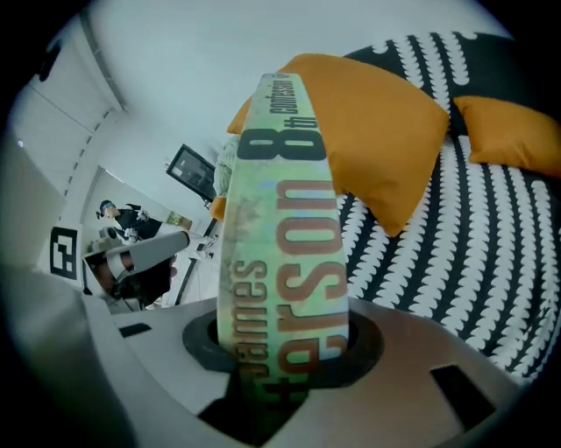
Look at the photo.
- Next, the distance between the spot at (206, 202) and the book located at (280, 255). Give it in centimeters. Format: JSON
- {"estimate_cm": 258.3}
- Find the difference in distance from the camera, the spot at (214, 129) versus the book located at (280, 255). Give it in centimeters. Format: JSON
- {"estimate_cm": 97.4}
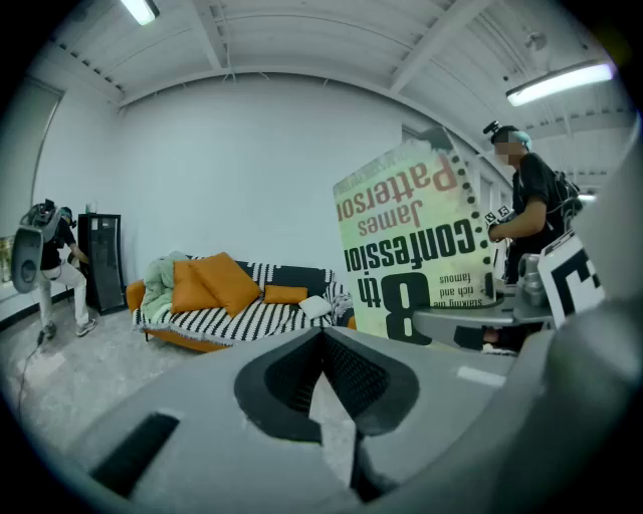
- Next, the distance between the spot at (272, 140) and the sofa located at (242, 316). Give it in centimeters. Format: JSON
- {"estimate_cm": 155.7}
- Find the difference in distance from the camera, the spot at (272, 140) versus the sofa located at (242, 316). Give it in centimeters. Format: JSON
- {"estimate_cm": 25.4}
